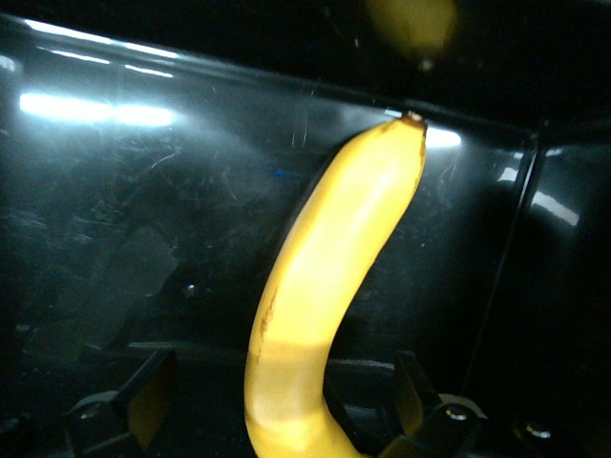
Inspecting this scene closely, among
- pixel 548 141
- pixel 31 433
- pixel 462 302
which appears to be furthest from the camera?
pixel 462 302

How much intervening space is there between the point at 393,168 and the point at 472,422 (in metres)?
0.088

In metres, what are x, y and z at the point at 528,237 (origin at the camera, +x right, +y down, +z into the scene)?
(0.104, 0.002, 0.173)

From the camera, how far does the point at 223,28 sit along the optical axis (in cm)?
13.3

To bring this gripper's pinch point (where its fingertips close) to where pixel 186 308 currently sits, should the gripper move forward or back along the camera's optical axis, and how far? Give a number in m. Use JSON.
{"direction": "forward", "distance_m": 0.022}

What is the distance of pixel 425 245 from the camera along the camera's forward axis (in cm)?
18.4

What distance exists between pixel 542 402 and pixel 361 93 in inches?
6.11

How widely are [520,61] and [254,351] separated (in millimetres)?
141

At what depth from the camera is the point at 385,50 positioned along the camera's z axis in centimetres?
12.6

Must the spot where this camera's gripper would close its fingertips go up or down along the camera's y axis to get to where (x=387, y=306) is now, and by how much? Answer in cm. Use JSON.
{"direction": "up", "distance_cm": 2.5}

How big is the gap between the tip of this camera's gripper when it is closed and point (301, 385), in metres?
0.013

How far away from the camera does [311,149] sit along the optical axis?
0.568 ft

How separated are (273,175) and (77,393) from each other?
15.3 centimetres

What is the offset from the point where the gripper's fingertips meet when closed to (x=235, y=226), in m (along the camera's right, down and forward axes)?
(-0.025, -0.065, 0.015)

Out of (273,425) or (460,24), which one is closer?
(460,24)

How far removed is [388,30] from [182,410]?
0.659ft

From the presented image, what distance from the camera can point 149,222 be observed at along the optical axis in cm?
17.7

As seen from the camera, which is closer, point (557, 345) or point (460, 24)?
point (460, 24)

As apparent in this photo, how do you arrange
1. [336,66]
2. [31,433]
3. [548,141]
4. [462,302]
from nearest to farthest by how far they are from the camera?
[31,433], [336,66], [548,141], [462,302]

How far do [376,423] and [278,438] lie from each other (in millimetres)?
68

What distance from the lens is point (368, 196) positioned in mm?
142

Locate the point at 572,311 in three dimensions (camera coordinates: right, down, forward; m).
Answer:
(0.106, 0.032, 0.147)

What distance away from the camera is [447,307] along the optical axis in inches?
7.52

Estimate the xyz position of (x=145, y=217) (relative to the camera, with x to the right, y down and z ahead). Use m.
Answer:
(-0.078, -0.008, 0.177)

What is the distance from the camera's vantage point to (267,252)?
182mm

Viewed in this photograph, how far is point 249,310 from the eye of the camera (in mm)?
188

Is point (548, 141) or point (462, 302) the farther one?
point (462, 302)
